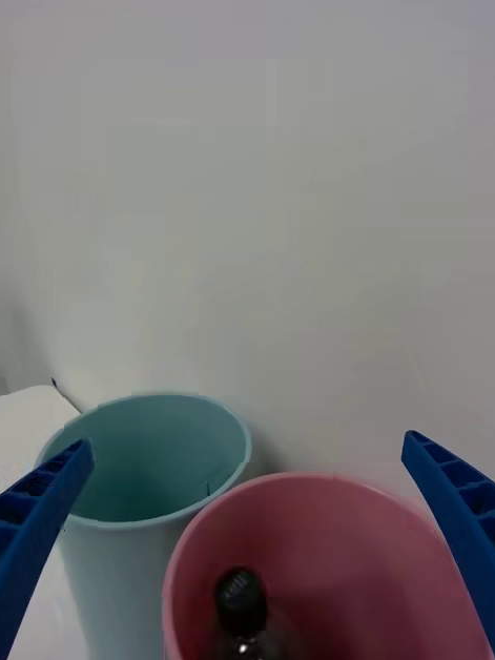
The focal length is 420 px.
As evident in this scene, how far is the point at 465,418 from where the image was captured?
0.233 m

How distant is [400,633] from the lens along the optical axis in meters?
0.263

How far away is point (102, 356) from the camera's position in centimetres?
62.3

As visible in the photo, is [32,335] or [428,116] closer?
[428,116]

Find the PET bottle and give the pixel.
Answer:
(244, 621)

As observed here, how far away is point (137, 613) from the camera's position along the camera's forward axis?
28.6 cm

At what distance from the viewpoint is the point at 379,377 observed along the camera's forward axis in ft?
0.875

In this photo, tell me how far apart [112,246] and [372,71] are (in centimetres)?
36.2

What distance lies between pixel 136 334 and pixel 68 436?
18.9cm

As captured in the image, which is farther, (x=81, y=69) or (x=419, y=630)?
(x=81, y=69)

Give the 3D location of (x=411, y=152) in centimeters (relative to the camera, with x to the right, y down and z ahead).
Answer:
(8.6, -9.3, 21.5)

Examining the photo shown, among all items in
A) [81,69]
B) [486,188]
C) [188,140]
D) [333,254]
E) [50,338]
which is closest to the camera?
[486,188]

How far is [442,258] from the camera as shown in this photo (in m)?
0.218

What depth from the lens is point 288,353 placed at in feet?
1.059

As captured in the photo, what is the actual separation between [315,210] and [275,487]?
0.190 meters

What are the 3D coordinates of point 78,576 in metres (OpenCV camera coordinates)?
(-0.121, 0.176, 0.291)

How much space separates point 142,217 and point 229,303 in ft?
0.488

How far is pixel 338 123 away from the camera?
239 millimetres
